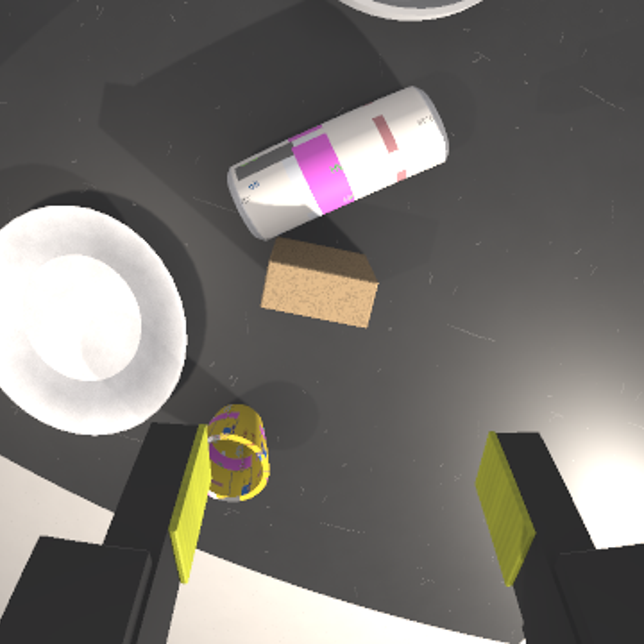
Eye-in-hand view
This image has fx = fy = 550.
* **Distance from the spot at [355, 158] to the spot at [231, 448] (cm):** 24.4 centimetres
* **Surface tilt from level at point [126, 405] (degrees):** 29 deg
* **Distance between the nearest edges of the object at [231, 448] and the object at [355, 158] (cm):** 12.9 centimetres
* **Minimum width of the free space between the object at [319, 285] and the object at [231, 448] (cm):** 9.7 centimetres
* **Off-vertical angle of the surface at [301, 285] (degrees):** 90 deg
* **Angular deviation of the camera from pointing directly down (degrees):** 19 deg
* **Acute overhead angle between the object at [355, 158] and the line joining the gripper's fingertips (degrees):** 27 deg
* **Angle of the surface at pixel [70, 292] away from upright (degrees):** 90 deg
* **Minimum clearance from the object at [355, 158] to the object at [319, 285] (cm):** 0.4 centimetres
